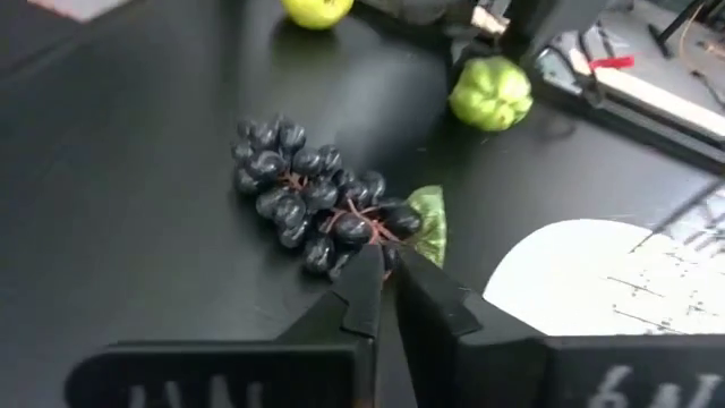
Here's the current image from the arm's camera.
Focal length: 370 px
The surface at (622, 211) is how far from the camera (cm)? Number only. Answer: 34.9
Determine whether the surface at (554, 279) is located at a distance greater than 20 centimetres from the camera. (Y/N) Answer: Y
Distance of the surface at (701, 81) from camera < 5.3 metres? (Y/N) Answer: Y
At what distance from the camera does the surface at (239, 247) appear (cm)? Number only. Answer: 21.7
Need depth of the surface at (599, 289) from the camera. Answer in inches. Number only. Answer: 10.9
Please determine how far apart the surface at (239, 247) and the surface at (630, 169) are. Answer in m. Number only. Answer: 0.415
